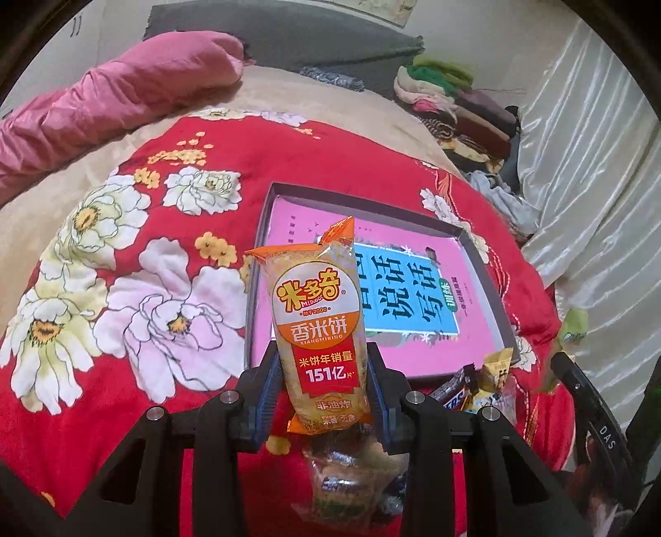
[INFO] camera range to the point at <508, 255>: 41 centimeters
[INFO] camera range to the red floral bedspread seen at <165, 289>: 21 centimeters
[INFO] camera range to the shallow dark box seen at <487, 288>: 30 centimeters
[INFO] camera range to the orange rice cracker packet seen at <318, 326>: 10 centimeters
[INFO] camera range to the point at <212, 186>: 27 centimeters
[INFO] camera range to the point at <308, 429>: 11 centimeters
